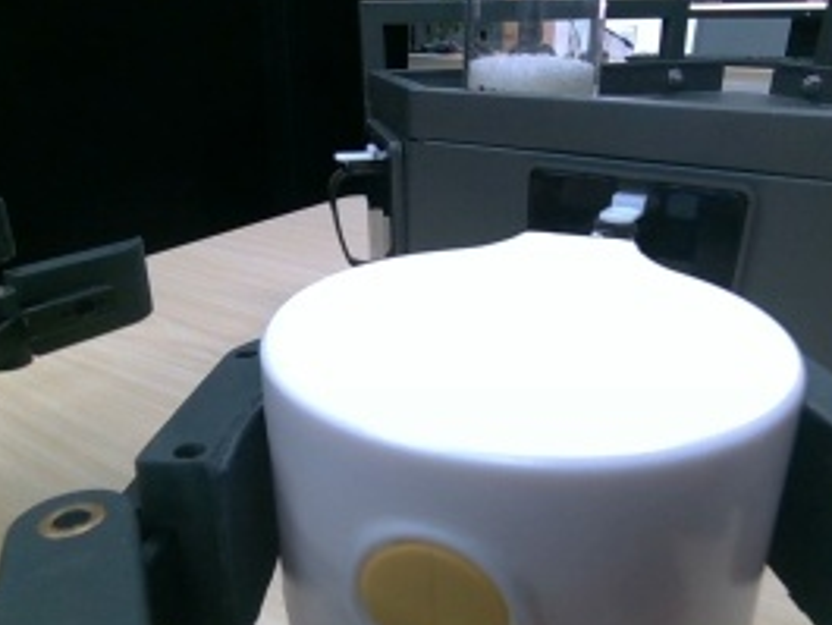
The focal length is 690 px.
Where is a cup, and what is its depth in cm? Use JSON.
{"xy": [535, 394], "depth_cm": 6.7}
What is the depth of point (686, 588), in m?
0.067
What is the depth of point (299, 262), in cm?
57.8
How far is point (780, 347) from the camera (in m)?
0.077
